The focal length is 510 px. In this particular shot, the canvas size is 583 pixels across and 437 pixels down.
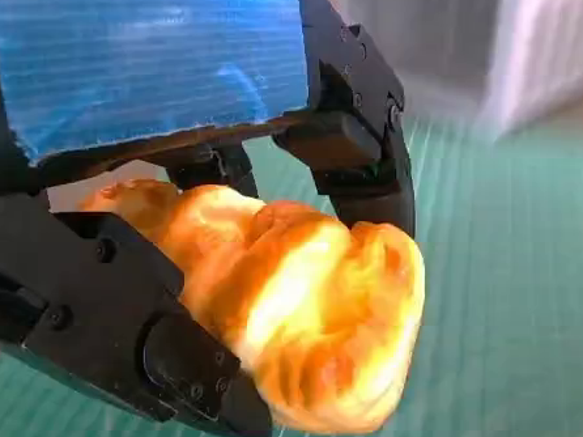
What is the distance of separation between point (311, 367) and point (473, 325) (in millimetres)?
153

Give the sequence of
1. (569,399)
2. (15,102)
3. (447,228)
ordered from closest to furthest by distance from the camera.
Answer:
(15,102) < (569,399) < (447,228)

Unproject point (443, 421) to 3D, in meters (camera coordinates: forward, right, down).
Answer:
(0.205, 0.061, 0.081)

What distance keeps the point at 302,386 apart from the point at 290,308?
0.056ft

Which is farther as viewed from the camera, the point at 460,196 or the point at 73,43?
the point at 460,196

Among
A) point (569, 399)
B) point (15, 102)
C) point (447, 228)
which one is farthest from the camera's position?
point (447, 228)

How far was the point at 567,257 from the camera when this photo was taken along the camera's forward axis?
0.27 m

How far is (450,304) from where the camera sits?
0.826ft

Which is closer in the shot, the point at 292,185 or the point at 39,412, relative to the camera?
the point at 39,412

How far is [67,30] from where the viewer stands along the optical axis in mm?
59

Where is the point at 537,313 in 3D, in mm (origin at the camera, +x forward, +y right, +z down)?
(243, 119, 46)

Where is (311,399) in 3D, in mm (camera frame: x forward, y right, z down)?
(111, 4, 39)

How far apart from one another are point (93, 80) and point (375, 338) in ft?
0.27

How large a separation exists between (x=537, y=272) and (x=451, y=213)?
62mm

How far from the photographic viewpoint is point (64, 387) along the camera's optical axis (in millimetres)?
229

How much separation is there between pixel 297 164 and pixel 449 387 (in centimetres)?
19.2

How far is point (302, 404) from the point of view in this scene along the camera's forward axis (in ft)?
0.37

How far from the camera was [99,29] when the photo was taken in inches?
2.40

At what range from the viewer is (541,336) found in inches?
9.14

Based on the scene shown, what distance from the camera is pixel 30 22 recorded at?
56mm

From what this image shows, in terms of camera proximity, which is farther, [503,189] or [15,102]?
[503,189]

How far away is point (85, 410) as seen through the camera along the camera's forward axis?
0.22m

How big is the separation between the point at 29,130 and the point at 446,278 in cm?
23.8
